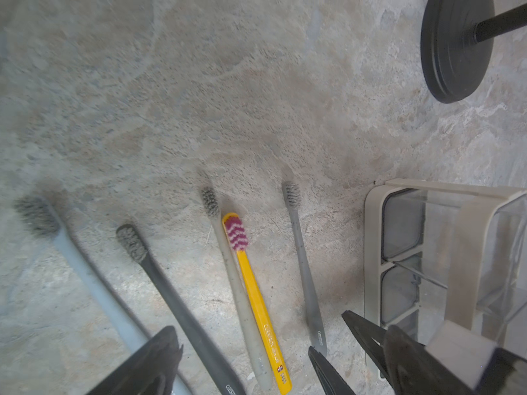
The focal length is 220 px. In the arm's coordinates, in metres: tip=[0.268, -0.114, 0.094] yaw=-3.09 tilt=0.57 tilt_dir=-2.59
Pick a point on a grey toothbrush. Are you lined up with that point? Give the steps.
Grey toothbrush: at (290, 188)
Spot straight below the gripper: (231, 262)
Offset right in the image ≈ 0.051 m
Offset up in the image ≈ 0.045 m
Image right, in the arm's axes = (cos(yaw), sin(yaw)) = (cos(-3.09), sin(-3.09)) = (-0.999, -0.052)
Image up, in the arm's axes = (-sin(yaw), cos(yaw)) = (0.052, -0.999)
Move = offset right × image right + offset up × image up = 0.051 × (-0.999, -0.052) + 0.045 × (0.052, -0.999) = (-0.049, -0.048) m
New position = tip + move = (0.268, -0.114) + (-0.049, -0.048) = (0.219, -0.162) m
Length of the move = √((-0.049)² + (-0.048)²) = 0.069 m
Lined up (within 0.02 m)? 0.069 ≥ 0.02, so no
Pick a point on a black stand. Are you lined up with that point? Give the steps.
Black stand: at (461, 25)
Spot straight below the gripper: (231, 262)
Offset right in the image ≈ 0.231 m
Offset up in the image ≈ 0.185 m
Image right, in the arm's axes = (cos(yaw), sin(yaw)) = (cos(-3.09), sin(-3.09)) = (-0.999, -0.052)
Image up, in the arm's axes = (-sin(yaw), cos(yaw)) = (0.052, -0.999)
Move = offset right × image right + offset up × image up = 0.231 × (-0.999, -0.052) + 0.185 × (0.052, -0.999) = (-0.221, -0.197) m
New position = tip + move = (0.268, -0.114) + (-0.221, -0.197) = (0.047, -0.311) m
Length of the move = √((-0.221)² + (-0.197)²) = 0.296 m
Lined up (within 0.02 m)? 0.296 ≥ 0.02, so no
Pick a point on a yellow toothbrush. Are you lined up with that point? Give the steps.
Yellow toothbrush: at (233, 225)
Spot straight below the gripper: (231, 262)
Offset right in the image ≈ -0.001 m
Offset up in the image ≈ 0.028 m
Image right, in the arm's axes = (cos(yaw), sin(yaw)) = (cos(-3.09), sin(-3.09)) = (-0.999, -0.052)
Image up, in the arm's axes = (-sin(yaw), cos(yaw)) = (0.052, -0.999)
Move = offset right × image right + offset up × image up = -0.001 × (-0.999, -0.052) + 0.028 × (0.052, -0.999) = (0.002, -0.028) m
New position = tip + move = (0.268, -0.114) + (0.002, -0.028) = (0.270, -0.142) m
Length of the move = √(0.002² + (-0.028)²) = 0.028 m
Lined up (within 0.02 m)? 0.028 ≥ 0.02, so no
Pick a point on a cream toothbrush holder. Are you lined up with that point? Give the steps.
Cream toothbrush holder: at (459, 243)
Spot straight below the gripper: (231, 262)
Offset right in the image ≈ 0.136 m
Offset up in the image ≈ 0.014 m
Image right, in the arm's axes = (cos(yaw), sin(yaw)) = (cos(-3.09), sin(-3.09)) = (-0.999, -0.052)
Image up, in the arm's axes = (-sin(yaw), cos(yaw)) = (0.052, -0.999)
Move = offset right × image right + offset up × image up = 0.136 × (-0.999, -0.052) + 0.014 × (0.052, -0.999) = (-0.135, -0.021) m
New position = tip + move = (0.268, -0.114) + (-0.135, -0.021) = (0.133, -0.135) m
Length of the move = √((-0.135)² + (-0.021)²) = 0.137 m
Lined up (within 0.02 m)? 0.137 ≥ 0.02, so no
